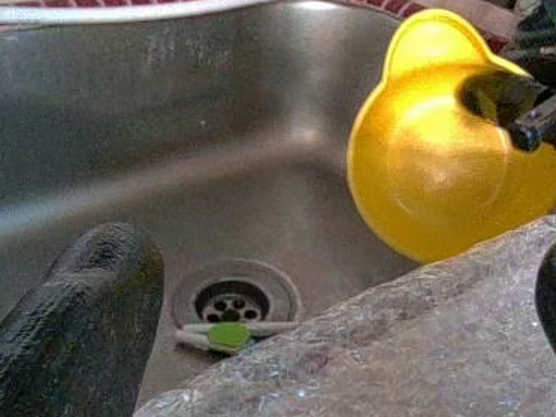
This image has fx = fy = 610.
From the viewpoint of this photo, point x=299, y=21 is 50 centimetres away.
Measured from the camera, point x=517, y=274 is 17 centimetres away.
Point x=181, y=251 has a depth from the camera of 45 centimetres.
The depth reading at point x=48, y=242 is 43 centimetres.
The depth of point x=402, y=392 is 13 centimetres.
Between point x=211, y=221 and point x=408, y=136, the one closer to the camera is point x=408, y=136.
